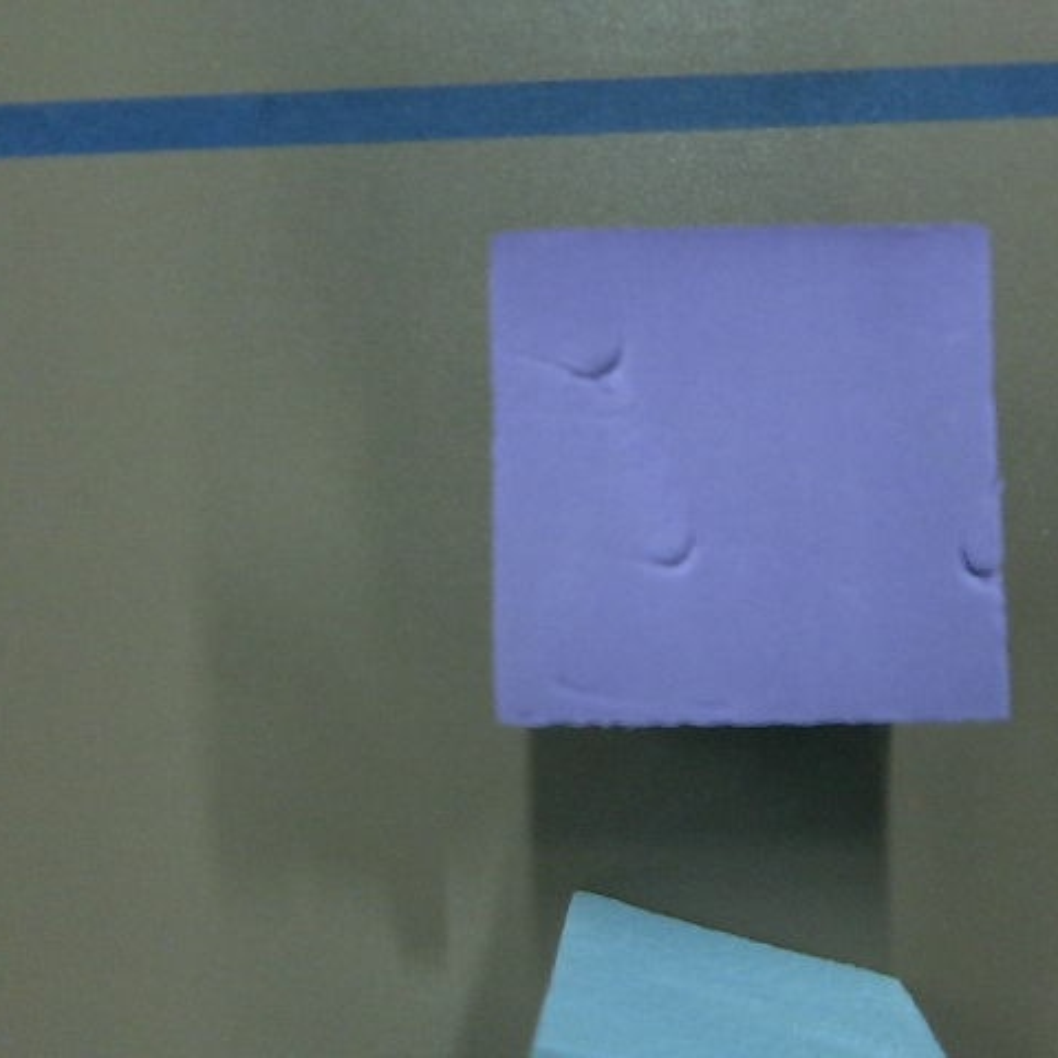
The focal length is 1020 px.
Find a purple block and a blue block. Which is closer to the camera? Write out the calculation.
Purple block: at (748, 497), depth ~ 12.2 cm
Blue block: at (646, 986), depth ~ 14.8 cm
Compare the depths: 12.2 < 14.8
Closer to the camera: purple block
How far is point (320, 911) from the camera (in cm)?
18.1
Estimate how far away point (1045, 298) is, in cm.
18.3
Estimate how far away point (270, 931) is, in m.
0.181
